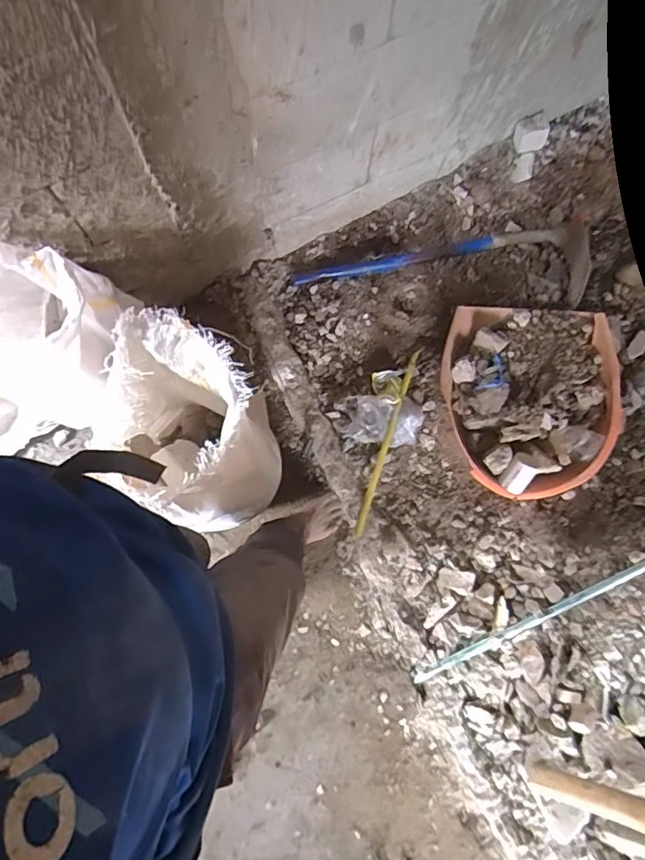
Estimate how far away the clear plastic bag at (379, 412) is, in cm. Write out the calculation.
Edge pixels: (344, 411), (423, 411)
True size ≈ 19.7 cm
Size in the image = 423 - 344 = 79 px
Focal length ≈ 530 px
Depth = focal length · true size / size in the image = 530 · 19.7 / 79 = 132.2 cm
